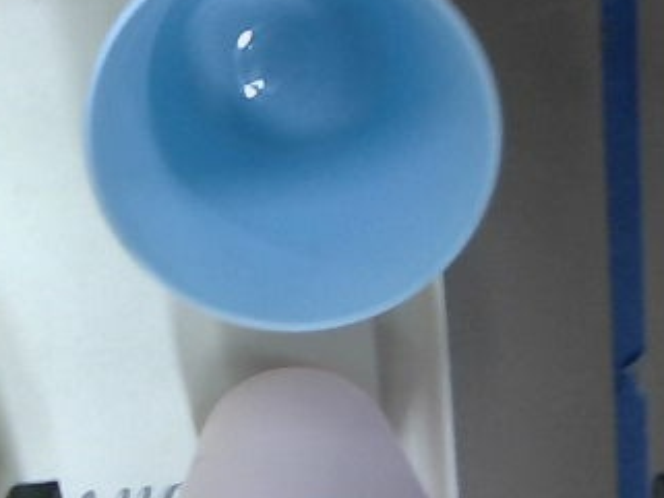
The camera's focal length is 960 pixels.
Between the point at x=162, y=325 and the point at x=131, y=94, the one closer to the camera is the point at x=131, y=94.
Judging by eye, the point at x=536, y=379 is 11.7 inches from the camera.
The scene depth at the point at x=472, y=457 is 12.0 inches.
